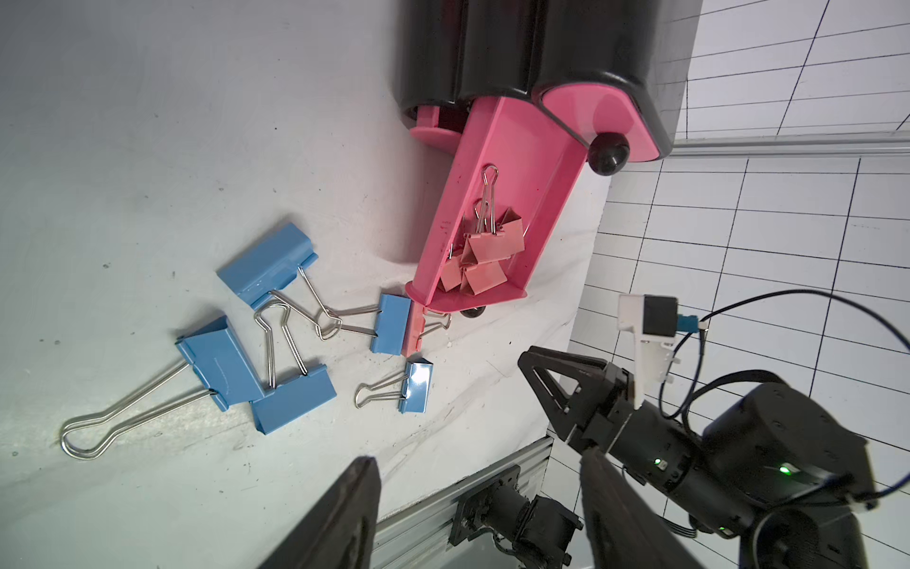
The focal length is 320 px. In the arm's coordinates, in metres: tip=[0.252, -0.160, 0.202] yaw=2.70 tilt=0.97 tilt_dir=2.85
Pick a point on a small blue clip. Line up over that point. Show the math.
Small blue clip: at (263, 271)
Spot straight below the gripper: (221, 312)
Offset right in the image ≈ 0.023 m
Offset up in the image ≈ 0.022 m
Image right, in the arm's axes = (cos(yaw), sin(yaw)) = (cos(2.70), sin(2.70)) = (-0.904, 0.427)
Image up, in the arm's axes = (-sin(yaw), cos(yaw)) = (-0.427, -0.904)
Move = offset right · image right + offset up · image up = 0.023 · (-0.904, 0.427) + 0.022 · (-0.427, -0.904) = (-0.030, -0.010) m
Target = tip + move = (0.252, -0.160) + (-0.030, -0.010) = (0.222, -0.170) m
Distance to move = √((-0.030)² + (-0.010)²) = 0.032 m
Already lined up (within 0.02 m)? 0.032 ≥ 0.02, so no
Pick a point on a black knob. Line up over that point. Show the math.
Black knob: at (608, 152)
Spot straight below the gripper: (221, 312)
Offset right in the image ≈ 0.212 m
Offset up in the image ≈ 0.086 m
Image right, in the arm's axes = (cos(yaw), sin(yaw)) = (cos(2.70), sin(2.70)) = (-0.904, 0.427)
Image up, in the arm's axes = (-sin(yaw), cos(yaw)) = (-0.427, -0.904)
Move = offset right · image right + offset up · image up = 0.212 · (-0.904, 0.427) + 0.086 · (-0.427, -0.904) = (-0.228, 0.013) m
Target = tip + move = (0.252, -0.160) + (-0.228, 0.013) = (0.024, -0.147) m
Distance to move = √((-0.228)² + 0.013²) = 0.228 m
Already lined up (within 0.02 m)? 0.228 ≥ 0.02, so no
